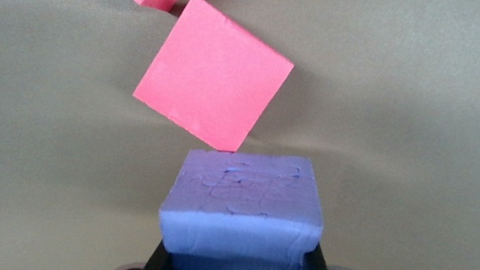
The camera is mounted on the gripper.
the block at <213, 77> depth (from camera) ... 175 millimetres.
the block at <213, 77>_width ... 59 millimetres.
